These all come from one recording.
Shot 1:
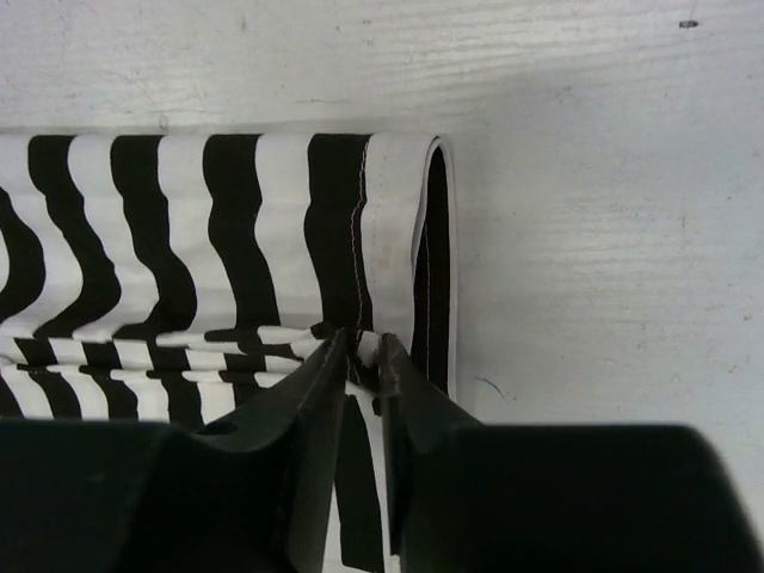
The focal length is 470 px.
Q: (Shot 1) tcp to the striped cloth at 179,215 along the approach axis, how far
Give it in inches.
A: 1.8
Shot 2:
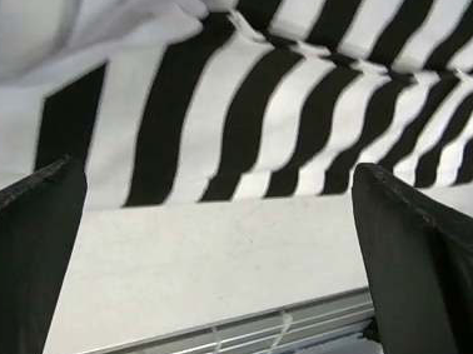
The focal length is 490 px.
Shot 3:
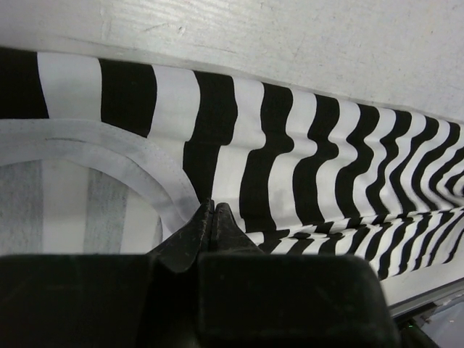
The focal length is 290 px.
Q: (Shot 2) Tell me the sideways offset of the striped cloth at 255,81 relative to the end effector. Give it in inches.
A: right: 0.6
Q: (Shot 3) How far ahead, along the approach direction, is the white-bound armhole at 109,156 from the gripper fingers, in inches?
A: 0.5
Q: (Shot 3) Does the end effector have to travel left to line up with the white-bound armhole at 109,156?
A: yes
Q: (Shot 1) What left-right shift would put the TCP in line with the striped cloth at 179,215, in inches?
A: left: 2.7
